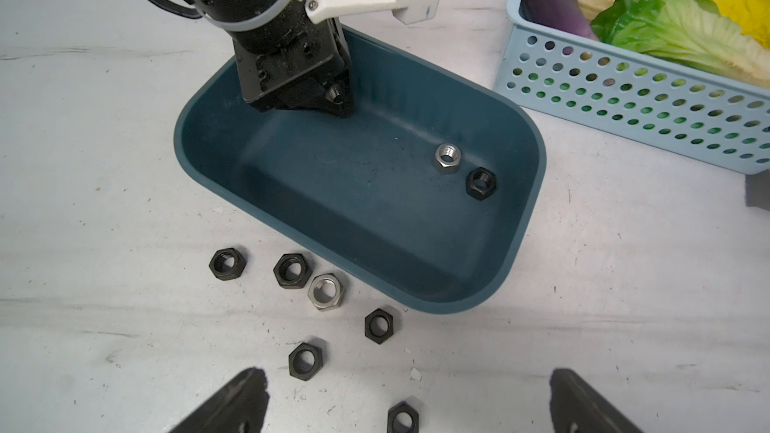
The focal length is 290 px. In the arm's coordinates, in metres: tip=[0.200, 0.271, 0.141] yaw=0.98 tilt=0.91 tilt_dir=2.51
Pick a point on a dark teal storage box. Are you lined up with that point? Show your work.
Dark teal storage box: at (342, 181)
Spot straight below the gripper: (401, 376)
Offset right in the picture ≈ -0.055 m
Offset up in the picture ≈ 0.145 m
Picture right, in the arm's axes = (cos(yaw), sin(yaw)) = (cos(0.98), sin(0.98)) = (0.557, 0.830)
Picture up, in the arm's axes = (-sin(yaw), cos(yaw)) = (-0.830, 0.557)
Move = offset right * picture right + offset up * picture up = -0.055 * (0.557, 0.830) + 0.145 * (-0.830, 0.557) = (-0.151, 0.035) m
Goal = tip + move = (0.200, 0.271) + (-0.151, 0.035) = (0.049, 0.306) m
Distance to move = sqrt((-0.151)^2 + 0.035^2) = 0.155 m
Lined up (within 0.02 m)? 0.155 >= 0.02, so no
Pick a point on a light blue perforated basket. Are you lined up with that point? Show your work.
Light blue perforated basket: at (741, 126)
Spot straight below the gripper: (401, 376)
Offset right in the picture ≈ 0.288 m
Offset up in the picture ≈ 0.180 m
Picture right, in the arm's axes = (cos(yaw), sin(yaw)) = (cos(0.98), sin(0.98)) = (0.557, 0.830)
Picture up, in the arm's axes = (-sin(yaw), cos(yaw)) = (-0.830, 0.557)
Move = offset right * picture right + offset up * picture up = 0.288 * (0.557, 0.830) + 0.180 * (-0.830, 0.557) = (0.011, 0.339) m
Goal = tip + move = (0.200, 0.271) + (0.011, 0.339) = (0.211, 0.610) m
Distance to move = sqrt(0.011^2 + 0.339^2) = 0.339 m
Lined up (within 0.02 m)? 0.339 >= 0.02, so no
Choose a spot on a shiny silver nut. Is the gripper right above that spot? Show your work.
Shiny silver nut: at (447, 156)
Spot straight below the gripper: (401, 376)
Offset right in the picture ≈ 0.041 m
Offset up in the picture ≈ 0.174 m
Picture right, in the arm's axes = (cos(yaw), sin(yaw)) = (cos(0.98), sin(0.98)) = (0.557, 0.830)
Picture up, in the arm's axes = (-sin(yaw), cos(yaw)) = (-0.830, 0.557)
Move = offset right * picture right + offset up * picture up = 0.041 * (0.557, 0.830) + 0.174 * (-0.830, 0.557) = (-0.122, 0.131) m
Goal = tip + move = (0.200, 0.271) + (-0.122, 0.131) = (0.078, 0.402) m
Distance to move = sqrt((-0.122)^2 + 0.131^2) = 0.179 m
Lined up (within 0.02 m)? 0.179 >= 0.02, so no
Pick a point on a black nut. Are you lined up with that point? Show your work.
Black nut: at (289, 259)
Spot straight below the gripper: (401, 376)
Offset right in the picture ≈ -0.087 m
Offset up in the picture ≈ 0.074 m
Picture right, in the arm's axes = (cos(yaw), sin(yaw)) = (cos(0.98), sin(0.98)) = (0.557, 0.830)
Picture up, in the arm's axes = (-sin(yaw), cos(yaw)) = (-0.830, 0.557)
Move = offset right * picture right + offset up * picture up = -0.087 * (0.557, 0.830) + 0.074 * (-0.830, 0.557) = (-0.110, -0.031) m
Goal = tip + move = (0.200, 0.271) + (-0.110, -0.031) = (0.090, 0.240) m
Distance to move = sqrt((-0.110)^2 + (-0.031)^2) = 0.114 m
Lined up (within 0.02 m)? 0.114 >= 0.02, so no
